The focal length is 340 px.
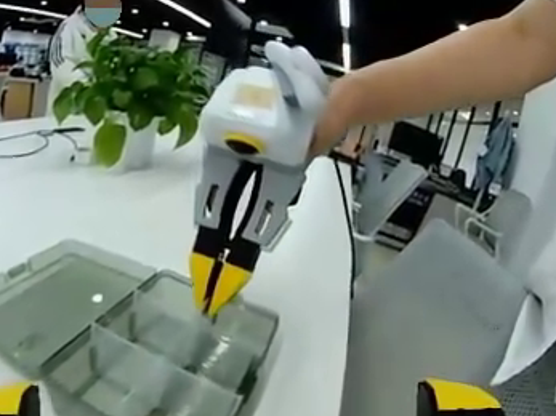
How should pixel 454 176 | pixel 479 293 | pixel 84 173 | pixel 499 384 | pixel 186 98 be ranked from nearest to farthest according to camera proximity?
pixel 499 384 < pixel 479 293 < pixel 84 173 < pixel 186 98 < pixel 454 176

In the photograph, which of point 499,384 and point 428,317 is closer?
point 499,384

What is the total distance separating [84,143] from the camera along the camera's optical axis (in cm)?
80.2

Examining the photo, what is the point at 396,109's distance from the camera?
0.286 metres

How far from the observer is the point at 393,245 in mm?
3055

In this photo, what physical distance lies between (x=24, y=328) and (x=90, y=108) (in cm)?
53.1

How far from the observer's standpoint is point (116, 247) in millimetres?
384

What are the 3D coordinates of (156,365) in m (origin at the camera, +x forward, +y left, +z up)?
(0.185, 0.074, -0.099)

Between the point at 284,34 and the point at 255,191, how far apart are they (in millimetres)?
5353

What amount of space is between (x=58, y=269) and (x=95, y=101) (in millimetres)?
440

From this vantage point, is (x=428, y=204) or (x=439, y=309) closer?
(x=439, y=309)

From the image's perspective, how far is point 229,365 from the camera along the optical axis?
261 mm

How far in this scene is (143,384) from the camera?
0.655ft

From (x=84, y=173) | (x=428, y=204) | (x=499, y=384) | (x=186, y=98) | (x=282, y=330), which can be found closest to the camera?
(x=499, y=384)

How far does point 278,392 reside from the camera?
25.0 cm

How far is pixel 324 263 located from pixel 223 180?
30.9 cm

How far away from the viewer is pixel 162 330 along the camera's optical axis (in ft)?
0.904

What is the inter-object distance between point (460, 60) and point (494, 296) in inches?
8.19

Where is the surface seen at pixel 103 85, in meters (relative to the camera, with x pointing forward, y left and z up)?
(0.586, 0.341, 0.258)

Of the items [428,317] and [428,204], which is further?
[428,204]

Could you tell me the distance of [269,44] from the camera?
0.202 metres

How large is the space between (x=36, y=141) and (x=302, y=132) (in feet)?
2.781

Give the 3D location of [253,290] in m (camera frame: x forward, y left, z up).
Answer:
(0.392, 0.028, -0.098)
